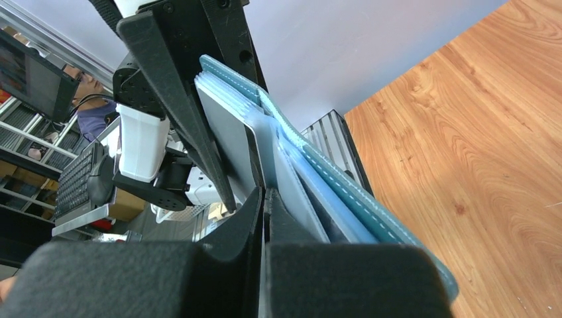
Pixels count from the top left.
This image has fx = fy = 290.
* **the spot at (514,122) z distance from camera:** 43 cm.
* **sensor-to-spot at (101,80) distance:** 61 cm.
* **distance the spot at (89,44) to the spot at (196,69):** 57 cm.
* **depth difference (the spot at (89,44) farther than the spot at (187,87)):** 42 cm.
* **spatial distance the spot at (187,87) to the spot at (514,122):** 49 cm.
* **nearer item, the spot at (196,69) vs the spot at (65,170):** The spot at (196,69).
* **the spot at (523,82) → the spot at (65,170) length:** 100 cm.
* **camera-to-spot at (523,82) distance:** 45 cm.
